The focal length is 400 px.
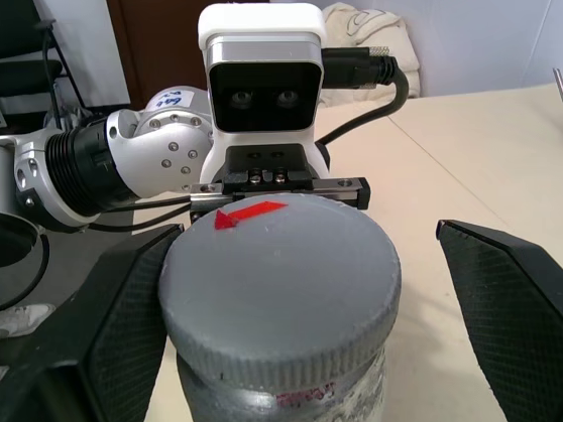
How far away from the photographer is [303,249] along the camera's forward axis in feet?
0.274

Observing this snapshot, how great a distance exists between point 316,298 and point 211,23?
10.5cm

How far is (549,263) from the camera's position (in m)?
0.071

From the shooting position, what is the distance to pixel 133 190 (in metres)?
0.252

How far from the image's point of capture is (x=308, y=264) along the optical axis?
0.080m

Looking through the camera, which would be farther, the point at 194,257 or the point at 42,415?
the point at 194,257

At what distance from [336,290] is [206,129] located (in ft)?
0.594

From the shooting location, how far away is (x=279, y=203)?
9.7 centimetres

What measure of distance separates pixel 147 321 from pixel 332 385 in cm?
3.5

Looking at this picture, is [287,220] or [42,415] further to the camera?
[287,220]

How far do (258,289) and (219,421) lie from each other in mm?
27

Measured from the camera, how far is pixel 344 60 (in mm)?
175

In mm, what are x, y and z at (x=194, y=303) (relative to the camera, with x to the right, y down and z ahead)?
(-16, 17, 75)

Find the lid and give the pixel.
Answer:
(279, 286)

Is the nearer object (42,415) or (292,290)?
(42,415)

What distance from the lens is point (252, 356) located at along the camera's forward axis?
0.214 ft

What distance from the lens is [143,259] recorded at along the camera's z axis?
2.91 inches

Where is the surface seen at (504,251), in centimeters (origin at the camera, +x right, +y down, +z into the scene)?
(4.2, 0.8, 7.5)
